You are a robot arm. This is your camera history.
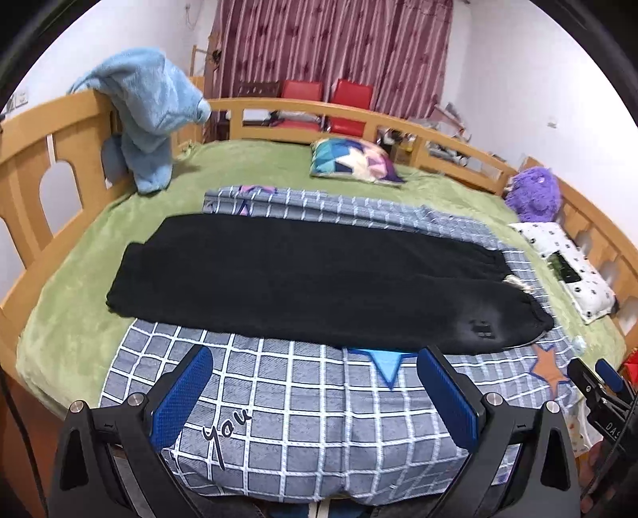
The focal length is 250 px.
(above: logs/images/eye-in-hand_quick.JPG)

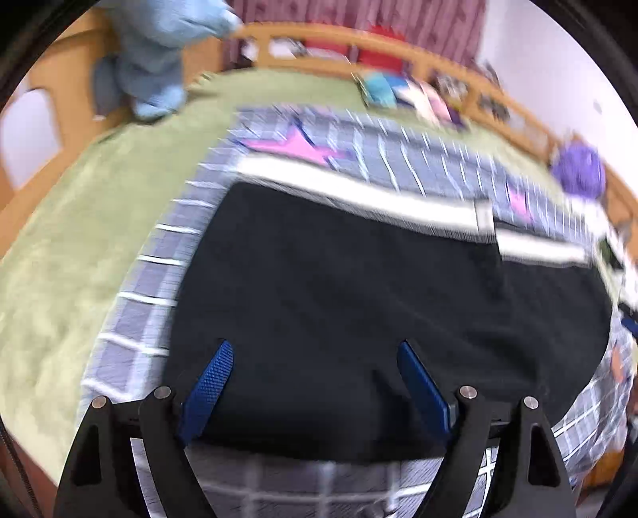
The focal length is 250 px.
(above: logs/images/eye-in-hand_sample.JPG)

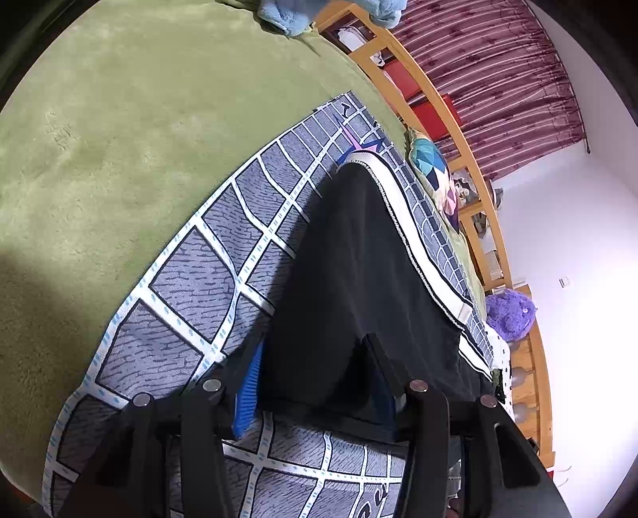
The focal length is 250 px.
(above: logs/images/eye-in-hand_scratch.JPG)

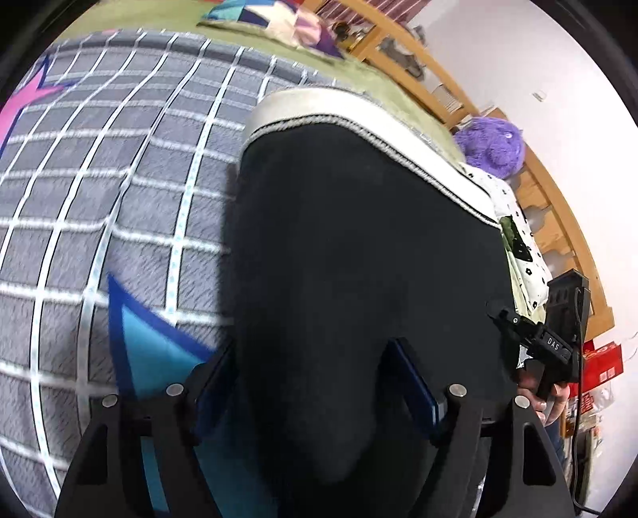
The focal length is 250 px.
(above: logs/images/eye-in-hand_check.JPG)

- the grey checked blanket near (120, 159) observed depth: 4.3 inches
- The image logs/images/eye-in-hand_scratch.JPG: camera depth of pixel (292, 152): 7.6 inches
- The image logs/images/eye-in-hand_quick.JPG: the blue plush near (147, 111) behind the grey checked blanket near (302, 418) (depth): 6.8 inches
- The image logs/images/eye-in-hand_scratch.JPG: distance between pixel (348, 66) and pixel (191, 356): 38.5 inches
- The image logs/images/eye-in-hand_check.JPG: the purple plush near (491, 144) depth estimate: 33.0 inches
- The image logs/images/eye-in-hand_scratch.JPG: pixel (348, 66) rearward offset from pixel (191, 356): 21.8 inches
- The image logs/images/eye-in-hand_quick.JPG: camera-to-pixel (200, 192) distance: 25.8 inches
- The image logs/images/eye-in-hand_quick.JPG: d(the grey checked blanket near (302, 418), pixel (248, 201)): 19.8 inches
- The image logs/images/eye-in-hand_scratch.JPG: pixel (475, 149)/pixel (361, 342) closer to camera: pixel (361, 342)
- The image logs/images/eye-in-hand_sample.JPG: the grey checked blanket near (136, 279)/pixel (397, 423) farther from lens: the grey checked blanket near (136, 279)
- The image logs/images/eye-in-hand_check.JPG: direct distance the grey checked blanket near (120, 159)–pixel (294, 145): 4.7 inches
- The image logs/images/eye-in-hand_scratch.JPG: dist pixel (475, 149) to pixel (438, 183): 76.5 inches
